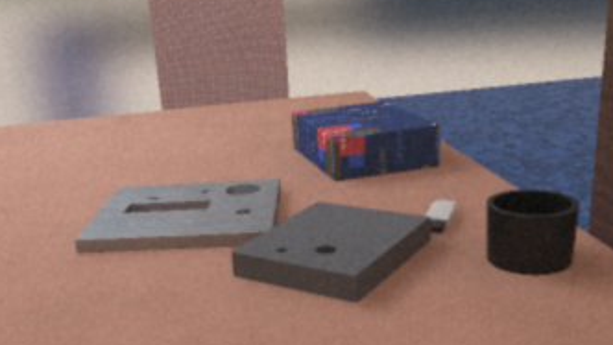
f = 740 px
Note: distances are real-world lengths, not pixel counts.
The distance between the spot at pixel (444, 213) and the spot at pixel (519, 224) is 9.7 centimetres.
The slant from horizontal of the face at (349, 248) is 0°.
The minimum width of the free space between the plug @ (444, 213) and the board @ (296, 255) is 0.9 centimetres.
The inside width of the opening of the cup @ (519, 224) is 4.4 centimetres.
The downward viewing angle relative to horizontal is 16°.
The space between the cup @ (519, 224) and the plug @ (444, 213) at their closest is 3.8 centimetres.
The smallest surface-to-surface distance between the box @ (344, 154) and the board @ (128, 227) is 4.7 centimetres.
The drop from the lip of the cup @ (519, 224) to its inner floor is 3.3 centimetres.
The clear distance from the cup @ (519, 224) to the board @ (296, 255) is 3.9 centimetres.
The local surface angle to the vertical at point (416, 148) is 0°.
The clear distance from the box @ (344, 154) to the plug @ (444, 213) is 9.8 centimetres.
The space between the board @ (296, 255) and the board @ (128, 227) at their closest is 0.7 centimetres.
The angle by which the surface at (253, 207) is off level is 2°.
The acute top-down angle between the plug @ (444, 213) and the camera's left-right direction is 71°.
